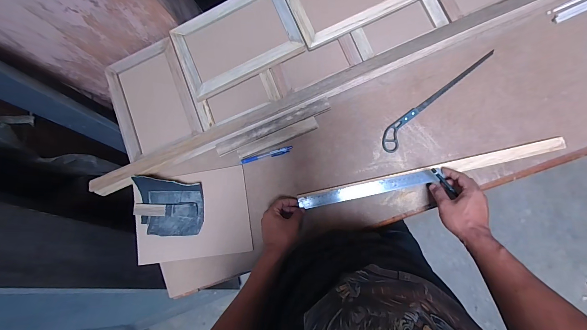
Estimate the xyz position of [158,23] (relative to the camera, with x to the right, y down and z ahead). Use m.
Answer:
(-0.345, -0.361, 0.667)

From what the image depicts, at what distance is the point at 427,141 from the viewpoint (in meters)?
0.599

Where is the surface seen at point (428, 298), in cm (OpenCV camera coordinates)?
(15.9, 15.8, 30.9)

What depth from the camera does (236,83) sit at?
656 millimetres

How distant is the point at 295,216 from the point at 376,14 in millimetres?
505

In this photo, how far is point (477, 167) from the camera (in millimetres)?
568

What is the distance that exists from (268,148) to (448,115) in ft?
1.396

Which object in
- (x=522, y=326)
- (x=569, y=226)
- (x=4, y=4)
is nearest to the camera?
(x=522, y=326)

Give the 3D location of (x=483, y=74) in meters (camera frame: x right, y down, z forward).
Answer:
(0.437, -0.209, 0.599)

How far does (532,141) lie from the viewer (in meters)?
0.561

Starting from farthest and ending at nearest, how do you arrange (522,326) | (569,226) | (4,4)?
1. (569,226)
2. (4,4)
3. (522,326)

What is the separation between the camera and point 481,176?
577mm

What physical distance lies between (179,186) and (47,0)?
465 millimetres

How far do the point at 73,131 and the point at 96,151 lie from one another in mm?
127

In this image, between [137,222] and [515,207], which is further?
[515,207]

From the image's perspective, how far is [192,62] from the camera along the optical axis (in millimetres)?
669

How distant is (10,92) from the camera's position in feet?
2.191

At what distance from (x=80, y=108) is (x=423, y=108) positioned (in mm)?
930

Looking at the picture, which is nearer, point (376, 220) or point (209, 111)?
point (376, 220)

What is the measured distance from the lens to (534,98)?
1.886 feet

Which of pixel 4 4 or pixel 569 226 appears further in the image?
pixel 569 226

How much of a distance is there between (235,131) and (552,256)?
155.7 centimetres

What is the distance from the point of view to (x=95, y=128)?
0.822m
